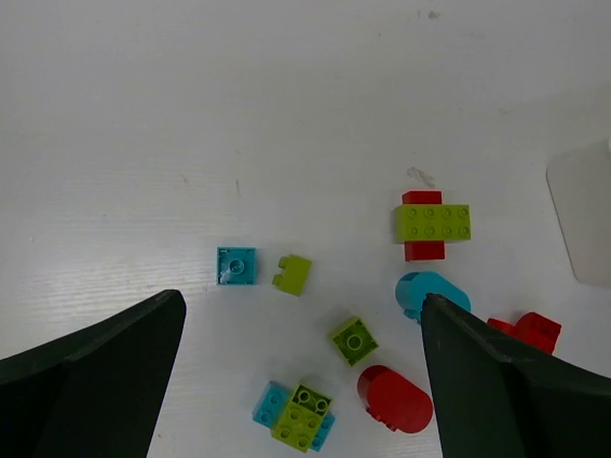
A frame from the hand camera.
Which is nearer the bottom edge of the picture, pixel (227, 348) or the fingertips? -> Pixel (227, 348) is nearer the bottom of the picture than the fingertips.
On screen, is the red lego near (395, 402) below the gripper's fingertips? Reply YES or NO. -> YES.
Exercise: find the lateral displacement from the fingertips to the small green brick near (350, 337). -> From here, 3.7 centimeters to the right.
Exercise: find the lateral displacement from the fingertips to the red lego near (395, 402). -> From here, 7.5 centimeters to the right.
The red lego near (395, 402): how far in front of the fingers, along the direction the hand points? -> The red lego near (395, 402) is 4.9 centimeters ahead.
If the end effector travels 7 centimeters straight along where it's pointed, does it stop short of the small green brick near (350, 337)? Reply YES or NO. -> YES
